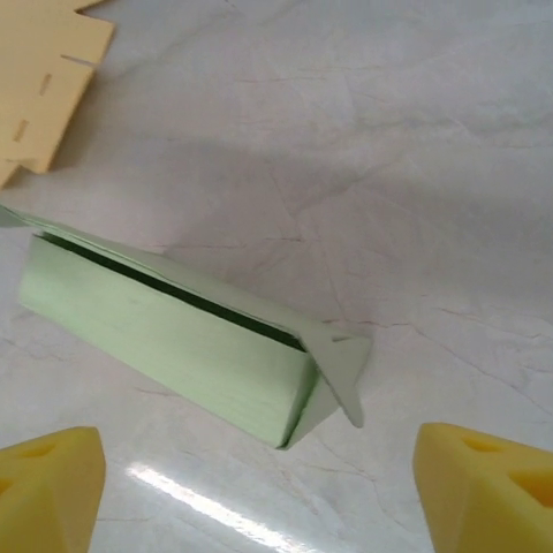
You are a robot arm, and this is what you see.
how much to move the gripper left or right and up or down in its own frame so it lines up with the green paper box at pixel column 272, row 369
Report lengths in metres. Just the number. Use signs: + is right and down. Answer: (0.006, 0.030)
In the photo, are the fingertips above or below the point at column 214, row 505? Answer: above
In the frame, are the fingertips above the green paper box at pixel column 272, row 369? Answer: no
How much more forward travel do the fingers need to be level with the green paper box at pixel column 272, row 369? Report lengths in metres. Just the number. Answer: 0.065
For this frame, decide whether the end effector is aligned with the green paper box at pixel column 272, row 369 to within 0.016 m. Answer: no
